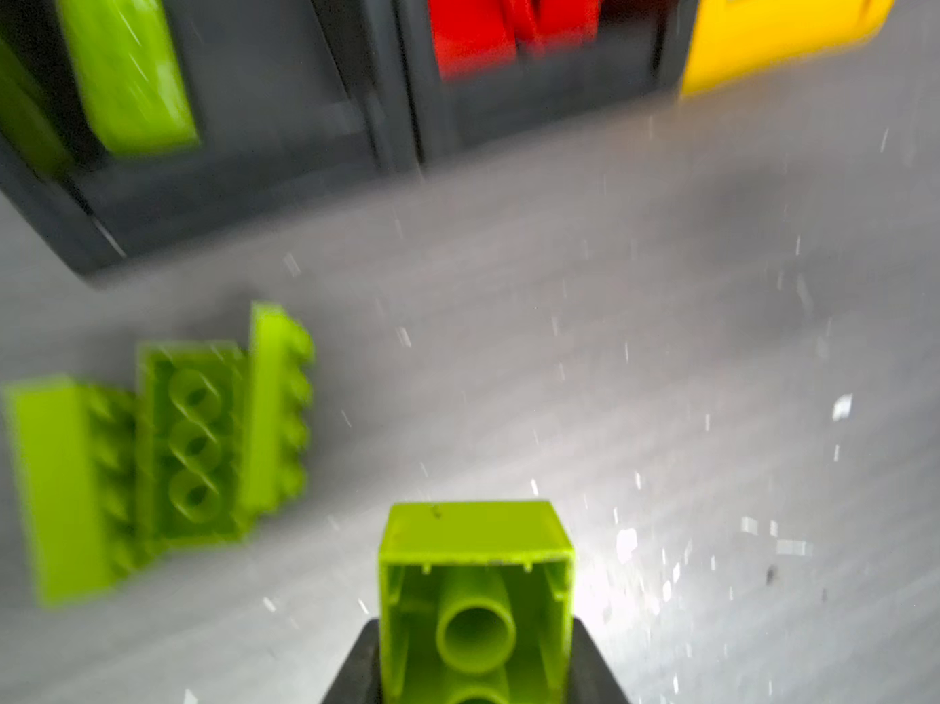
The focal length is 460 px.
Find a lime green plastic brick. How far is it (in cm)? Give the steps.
Pixel: (474, 563)
Opposite edges: (381, 657), (569, 657)
Size in the image = 569 − 381 = 188 px
Actual size ≈ 3.0 cm
Distance = focal length × actual size ÷ size in the image = 460 × 3.0 ÷ 188 = 7.3 cm
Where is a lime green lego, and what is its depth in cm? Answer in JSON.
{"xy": [117, 32], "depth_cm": 16.8}
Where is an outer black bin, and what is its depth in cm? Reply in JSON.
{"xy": [293, 72], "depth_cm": 19.6}
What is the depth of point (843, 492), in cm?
23.2
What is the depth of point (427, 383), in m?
0.197
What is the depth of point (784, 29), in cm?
20.0
